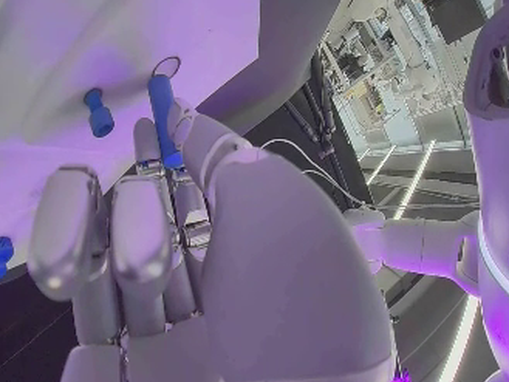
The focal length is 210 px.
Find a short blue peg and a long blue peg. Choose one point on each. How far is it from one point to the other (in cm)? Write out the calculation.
Short blue peg: at (98, 112), depth ≈ 9.5 cm
Long blue peg: at (161, 119), depth ≈ 12.5 cm
Offset across the image ≈ 2.7 cm
Depth offset = 12.5 - 9.5 = 3.0 cm
Total distance = √(offset across the image² + depth offset²) = √(2.7² + 3.0²) = 4.0 cm
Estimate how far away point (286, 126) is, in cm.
64.7
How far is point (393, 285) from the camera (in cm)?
290.8
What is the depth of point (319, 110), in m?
0.655
